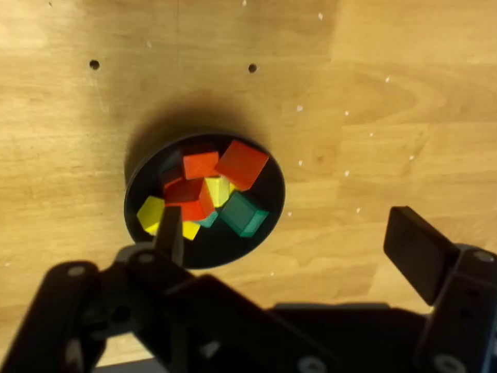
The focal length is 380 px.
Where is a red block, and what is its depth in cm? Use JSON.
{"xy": [242, 161], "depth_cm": 39.3}
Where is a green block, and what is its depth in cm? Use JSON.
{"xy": [242, 215], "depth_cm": 43.0}
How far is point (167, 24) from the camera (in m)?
0.36
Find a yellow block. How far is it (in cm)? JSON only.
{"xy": [217, 183], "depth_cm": 40.5}
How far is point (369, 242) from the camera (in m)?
0.57
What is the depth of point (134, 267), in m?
0.11
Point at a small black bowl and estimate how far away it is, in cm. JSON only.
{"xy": [217, 247], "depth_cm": 45.6}
